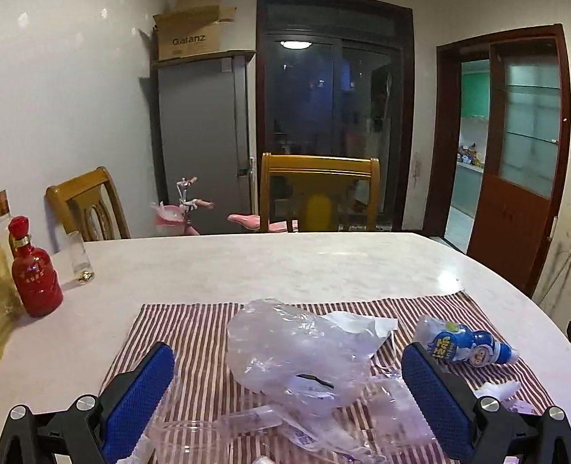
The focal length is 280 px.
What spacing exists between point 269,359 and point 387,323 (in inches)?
8.00

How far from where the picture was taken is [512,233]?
1.556 metres

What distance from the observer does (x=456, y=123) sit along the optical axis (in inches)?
94.61

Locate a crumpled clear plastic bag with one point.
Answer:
(302, 347)

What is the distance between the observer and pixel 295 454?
210 mm

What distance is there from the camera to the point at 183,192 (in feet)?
5.107

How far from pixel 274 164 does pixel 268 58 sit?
1.924 m

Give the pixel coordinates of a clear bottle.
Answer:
(3, 215)

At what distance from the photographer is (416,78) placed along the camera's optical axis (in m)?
2.285

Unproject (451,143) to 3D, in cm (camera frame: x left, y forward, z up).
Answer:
(-173.1, 249.2, 98.1)

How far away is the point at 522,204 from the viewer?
4.760 feet

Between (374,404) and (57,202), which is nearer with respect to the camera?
(374,404)

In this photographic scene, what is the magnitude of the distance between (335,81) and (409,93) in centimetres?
74.1

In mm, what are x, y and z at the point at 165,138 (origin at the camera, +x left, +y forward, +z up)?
(778, 1663, 628)

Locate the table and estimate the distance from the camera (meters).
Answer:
(288, 262), 0.598 meters

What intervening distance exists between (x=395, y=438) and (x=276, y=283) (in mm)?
351

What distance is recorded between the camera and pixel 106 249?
0.665 m

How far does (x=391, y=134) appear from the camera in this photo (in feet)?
8.761

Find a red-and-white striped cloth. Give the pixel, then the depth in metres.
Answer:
[192, 334], 0.377 metres

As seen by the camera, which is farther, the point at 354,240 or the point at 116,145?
the point at 116,145

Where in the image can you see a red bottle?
(35, 270)

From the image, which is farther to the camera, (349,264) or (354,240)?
(354,240)
